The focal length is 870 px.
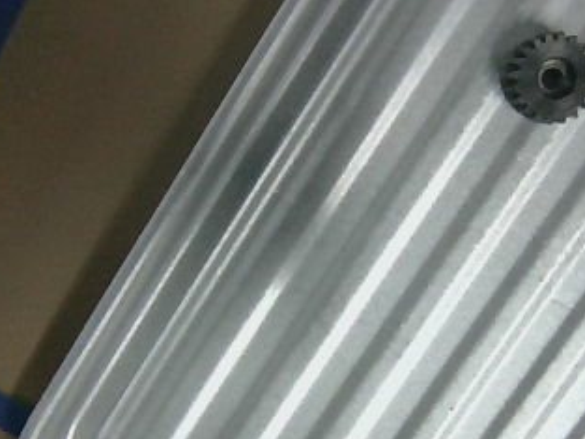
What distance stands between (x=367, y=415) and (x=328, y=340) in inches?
0.91

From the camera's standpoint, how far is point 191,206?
22.2 cm

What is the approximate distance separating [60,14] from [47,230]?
0.173 feet

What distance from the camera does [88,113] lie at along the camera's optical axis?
0.737 ft

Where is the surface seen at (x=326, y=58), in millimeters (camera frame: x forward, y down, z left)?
(218, -39, -8)

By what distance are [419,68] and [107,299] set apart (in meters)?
0.10

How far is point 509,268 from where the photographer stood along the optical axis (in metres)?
0.22

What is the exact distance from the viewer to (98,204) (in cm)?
22.7

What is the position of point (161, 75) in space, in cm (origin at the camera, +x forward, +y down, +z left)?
(22.3, -3.5, 3.1)

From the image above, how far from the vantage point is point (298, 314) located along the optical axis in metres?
0.23

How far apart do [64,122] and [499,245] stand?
0.370 ft

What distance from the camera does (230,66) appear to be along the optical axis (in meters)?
0.22

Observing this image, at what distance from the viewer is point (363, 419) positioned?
0.23 metres

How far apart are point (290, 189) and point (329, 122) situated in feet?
0.06

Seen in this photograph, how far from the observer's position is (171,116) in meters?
0.22

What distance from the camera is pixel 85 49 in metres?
0.22

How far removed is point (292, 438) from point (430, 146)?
0.09 metres

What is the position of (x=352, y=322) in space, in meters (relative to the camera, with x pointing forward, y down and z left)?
(0.225, 0.027, -0.015)
